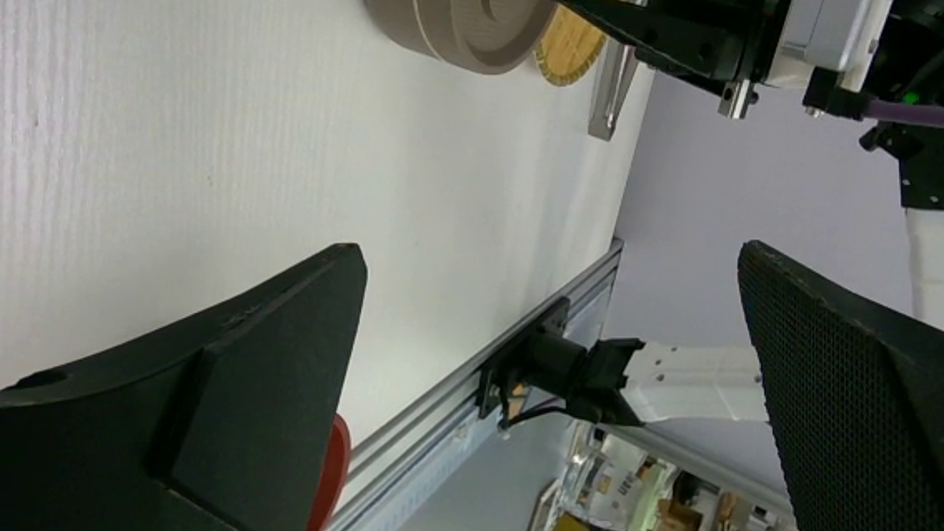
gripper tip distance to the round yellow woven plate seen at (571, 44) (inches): 17
